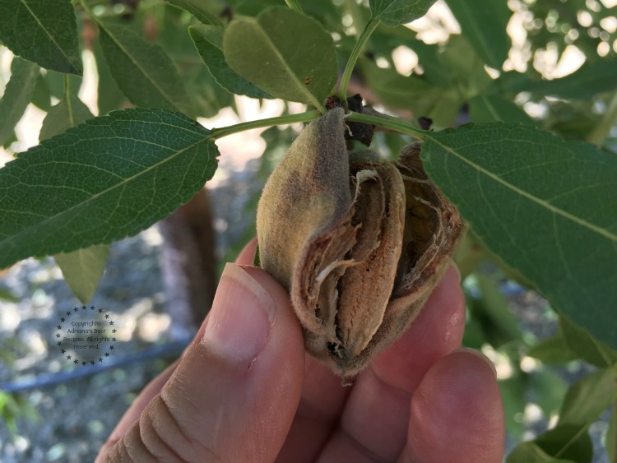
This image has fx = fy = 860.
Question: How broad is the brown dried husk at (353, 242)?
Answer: Approx. 0.033m

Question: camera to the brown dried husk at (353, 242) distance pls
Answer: Approx. 0.139m

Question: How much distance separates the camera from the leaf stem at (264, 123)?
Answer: Approx. 0.142m

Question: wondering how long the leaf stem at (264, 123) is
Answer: Approx. 0.018m

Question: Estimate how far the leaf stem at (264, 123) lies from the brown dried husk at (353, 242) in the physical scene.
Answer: Approx. 0.024m

